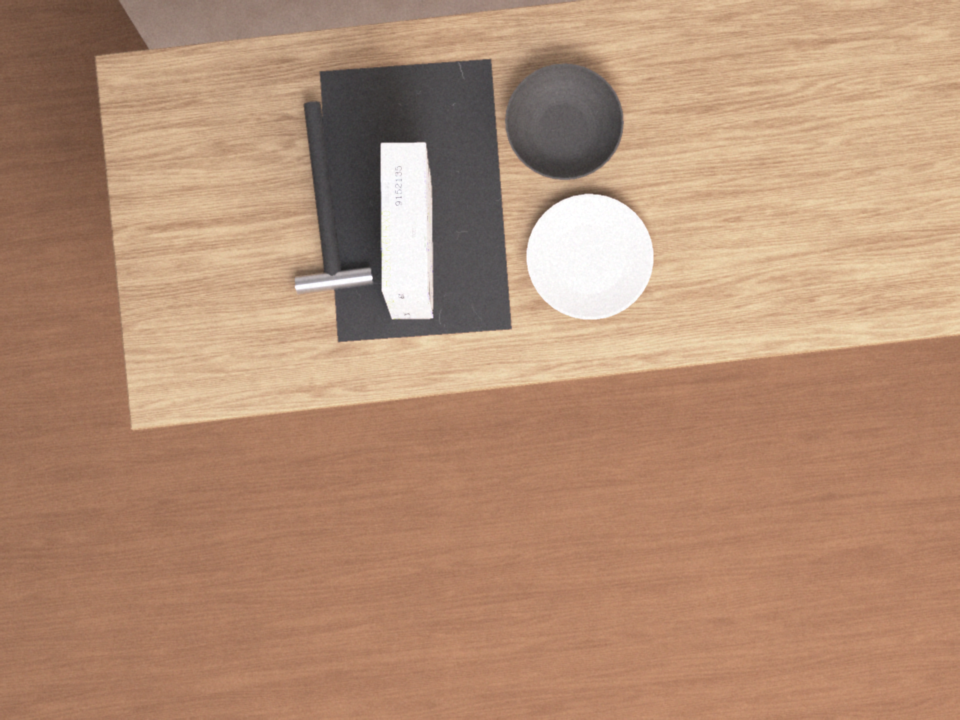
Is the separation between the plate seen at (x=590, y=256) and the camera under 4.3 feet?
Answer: no
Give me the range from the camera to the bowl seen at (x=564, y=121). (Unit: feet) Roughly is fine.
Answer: 10
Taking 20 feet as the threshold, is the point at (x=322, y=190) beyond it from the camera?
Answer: no
